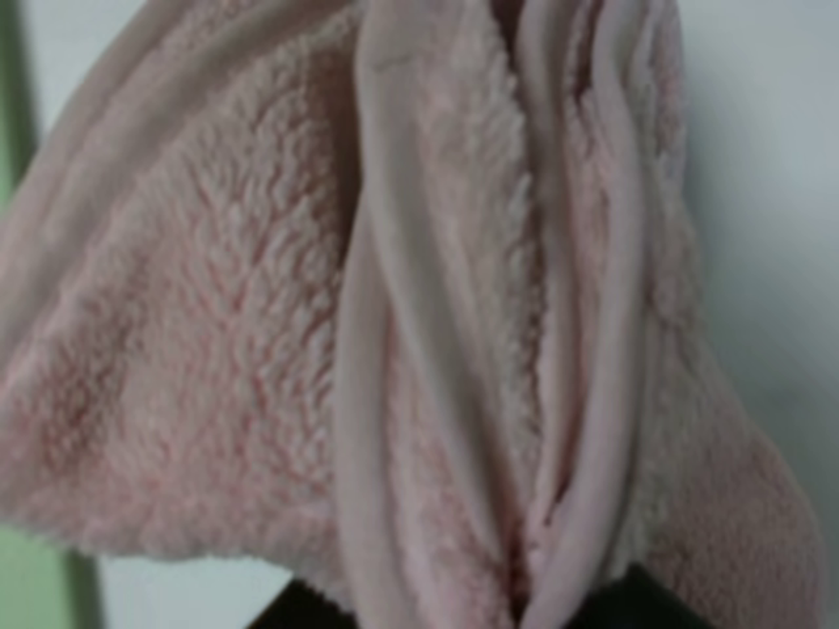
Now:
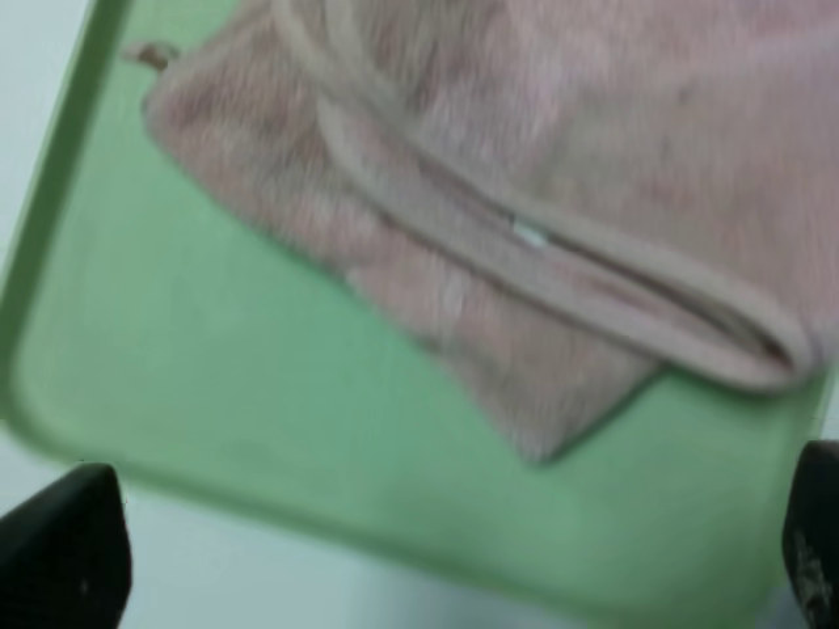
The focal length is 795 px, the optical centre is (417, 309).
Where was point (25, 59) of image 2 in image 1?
out of view
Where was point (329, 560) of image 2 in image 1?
out of view
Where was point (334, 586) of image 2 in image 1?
out of view
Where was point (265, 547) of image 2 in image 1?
out of view
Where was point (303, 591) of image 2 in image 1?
out of view
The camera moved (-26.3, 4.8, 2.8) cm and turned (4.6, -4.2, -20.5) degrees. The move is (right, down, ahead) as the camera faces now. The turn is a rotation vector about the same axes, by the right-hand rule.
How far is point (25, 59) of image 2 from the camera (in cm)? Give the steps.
Match in image 1: out of view, so can't triangulate
Depth by eye ≈ 27.6 cm
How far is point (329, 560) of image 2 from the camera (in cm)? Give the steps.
Match in image 1: out of view, so can't triangulate
Depth by eye ≈ 26.2 cm
